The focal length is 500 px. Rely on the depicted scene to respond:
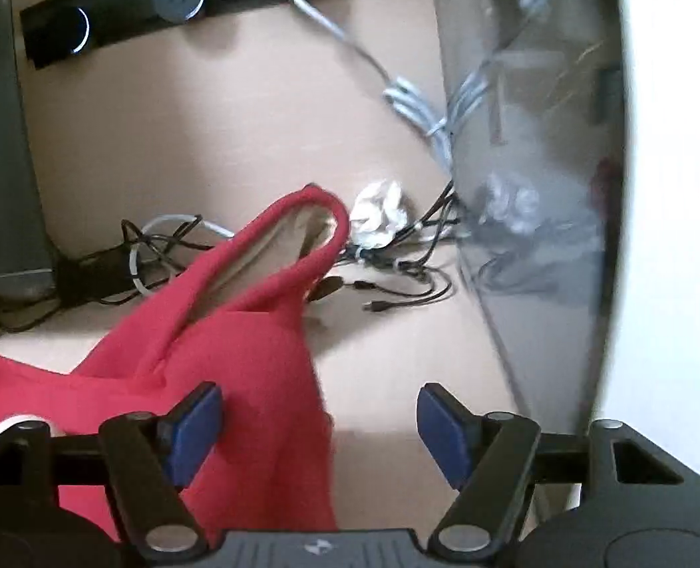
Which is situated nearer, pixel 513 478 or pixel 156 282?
pixel 513 478

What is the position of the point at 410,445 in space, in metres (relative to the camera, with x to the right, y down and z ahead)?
(0.041, 0.107, 0.318)

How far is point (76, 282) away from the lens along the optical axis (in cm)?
56.3

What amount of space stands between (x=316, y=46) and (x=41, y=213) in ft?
1.082

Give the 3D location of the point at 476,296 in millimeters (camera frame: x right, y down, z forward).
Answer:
(118, 12, 454)

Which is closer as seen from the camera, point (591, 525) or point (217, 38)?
point (591, 525)

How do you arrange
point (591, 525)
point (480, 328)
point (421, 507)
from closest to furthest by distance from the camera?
point (591, 525)
point (421, 507)
point (480, 328)

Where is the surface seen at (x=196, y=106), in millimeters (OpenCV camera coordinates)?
(-174, -205, 528)

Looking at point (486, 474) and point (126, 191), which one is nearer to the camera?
point (486, 474)

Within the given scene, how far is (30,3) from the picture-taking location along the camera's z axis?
1.474 ft

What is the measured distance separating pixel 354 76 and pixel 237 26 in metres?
0.142

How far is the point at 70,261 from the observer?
23.24 inches

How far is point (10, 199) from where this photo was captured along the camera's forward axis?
0.365m

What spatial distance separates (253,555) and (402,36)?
527mm

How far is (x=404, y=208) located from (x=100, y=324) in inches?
14.65

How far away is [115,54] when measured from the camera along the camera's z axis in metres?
0.496

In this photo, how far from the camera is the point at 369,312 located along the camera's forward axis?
471 millimetres

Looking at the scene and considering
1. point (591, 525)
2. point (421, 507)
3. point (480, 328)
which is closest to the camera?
point (591, 525)

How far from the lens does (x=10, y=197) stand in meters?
0.364

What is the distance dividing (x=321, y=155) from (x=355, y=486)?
0.379m

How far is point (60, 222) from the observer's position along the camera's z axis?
59.3 centimetres

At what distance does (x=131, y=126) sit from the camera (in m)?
0.537

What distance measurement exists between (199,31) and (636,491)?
568mm
